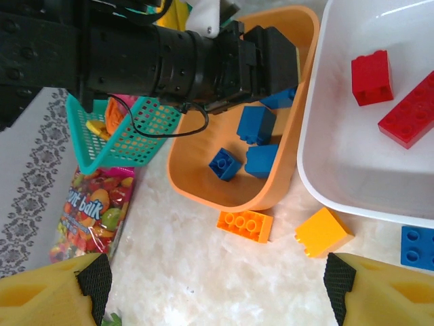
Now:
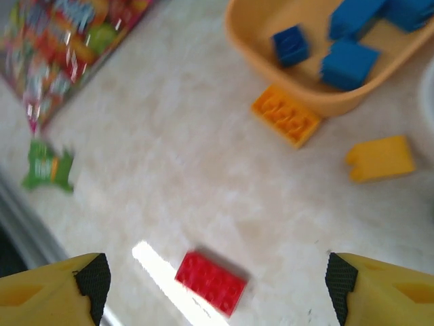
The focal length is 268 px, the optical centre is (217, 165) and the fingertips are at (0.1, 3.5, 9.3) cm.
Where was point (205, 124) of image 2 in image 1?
[197, 252]
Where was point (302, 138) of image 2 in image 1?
[259, 237]
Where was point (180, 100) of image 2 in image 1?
[176, 240]
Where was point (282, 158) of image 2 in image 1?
[259, 257]
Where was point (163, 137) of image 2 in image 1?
[173, 275]
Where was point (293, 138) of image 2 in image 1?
[257, 237]
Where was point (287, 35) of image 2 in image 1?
[218, 158]
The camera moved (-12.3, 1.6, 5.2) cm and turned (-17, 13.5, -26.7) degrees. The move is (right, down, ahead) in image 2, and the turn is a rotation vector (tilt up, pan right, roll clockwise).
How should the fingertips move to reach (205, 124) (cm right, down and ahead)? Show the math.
Match in image 1: (197, 252)
Lens distortion: small
Corrected for the turn = (197, 252) rotated by (17, -13.5, 26.7) degrees = (115, 142)
Parallax in x = 115 - 205 = -90 px
Pixels from centre = 115 - 217 = -102 px
Depth = (focal length × move right - pixels from centre × move ahead) / parallax = (268 × (-12.3) - (-102) × 5.2) / (-90) = (-3296.4 - (-530.4)) / (-90) = -2766 / (-90) = 30.7 cm
Right of the camera = (x - centre x) × depth / focal length = (205 - 217) × 30.7 / 268 = -1.4 cm
Down from the camera = (y - centre y) × depth / focal length = (124 - 165) × 30.7 / 268 = -4.7 cm
Offset = (right, down, depth) - fingertips = (-1.4, -4.7, 30.7) - (0.1, 3.5, 9.3) = (-1.5, -8.2, 21.4) cm
Is that point where the fingertips would close? no
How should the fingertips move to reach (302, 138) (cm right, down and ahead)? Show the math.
Match in image 1: (259, 237)
Lens distortion: small
Corrected for the turn = (259, 237) rotated by (17, -13.5, 26.7) degrees = (179, 155)
Parallax in x = 179 - 302 = -123 px
Pixels from centre = 179 - 217 = -38 px
Depth = (focal length × move right - pixels from centre × move ahead) / parallax = (268 × (-12.3) - (-38) × 5.2) / (-123) = (-3296.4 - (-197.6)) / (-123) = -3098.8 / (-123) = 25.2 cm
Right of the camera = (x - centre x) × depth / focal length = (302 - 217) × 25.2 / 268 = 8.0 cm
Down from the camera = (y - centre y) × depth / focal length = (138 - 165) × 25.2 / 268 = -2.5 cm
Offset = (right, down, depth) - fingertips = (8.0, -2.5, 25.2) - (0.1, 3.5, 9.3) = (7.9, -6.0, 15.9) cm
Is that point where the fingertips would close? no
